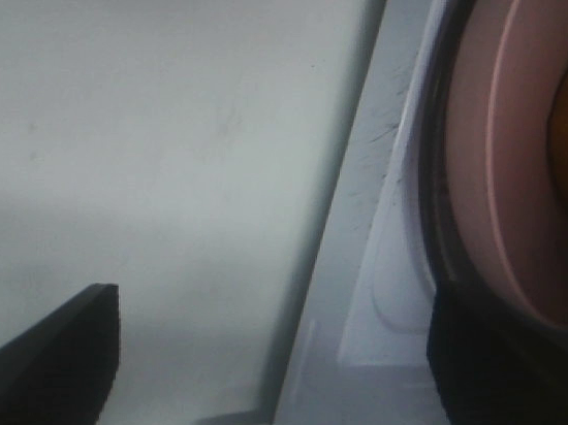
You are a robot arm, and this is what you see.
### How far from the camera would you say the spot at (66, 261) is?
Approximately 17.3 cm

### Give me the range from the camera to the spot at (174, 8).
Approximately 18.8 cm

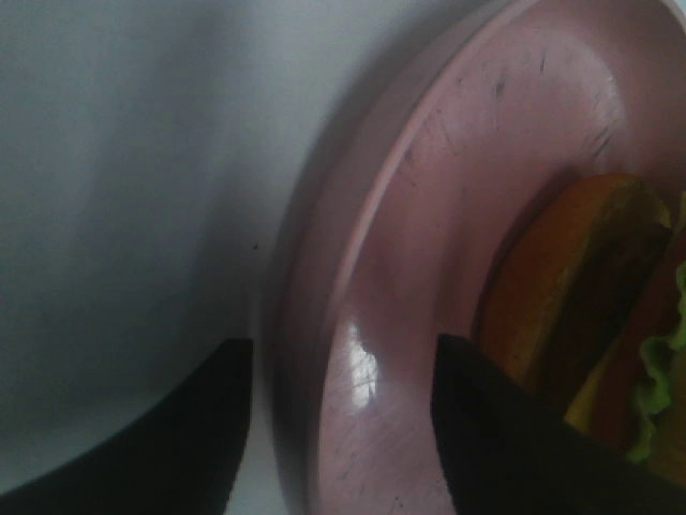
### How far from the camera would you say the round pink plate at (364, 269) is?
Approximately 12.7 cm

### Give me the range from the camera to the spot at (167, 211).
Approximately 9.4 cm

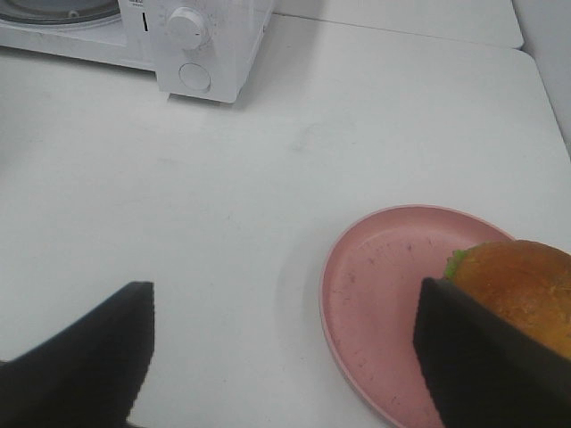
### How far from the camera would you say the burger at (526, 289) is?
Approximately 28.0 cm

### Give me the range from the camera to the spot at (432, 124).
Approximately 54.4 cm

